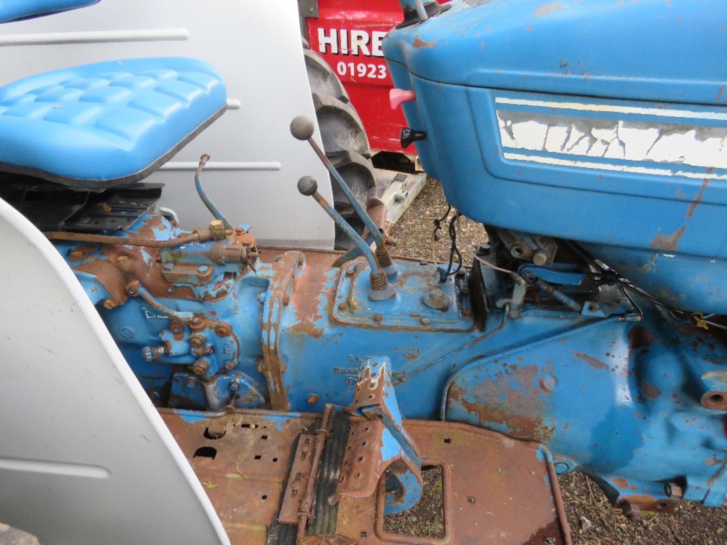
<question>In this picture, how far from the camera is the tractor tyre at 341,141? Reply in plain English.</question>
<answer>I'd say 5.8 feet.</answer>
<question>Work out whether the black wire at 621,281 or the surface at 721,106 is the more distant one. Reply in plain English.</question>
<answer>That would be the black wire at 621,281.</answer>
<question>I'm trying to figure out if the surface at 698,416 or the surface at 253,118 is closer to the camera. Which? Reply in plain English.</question>
<answer>The surface at 698,416 is closest.</answer>
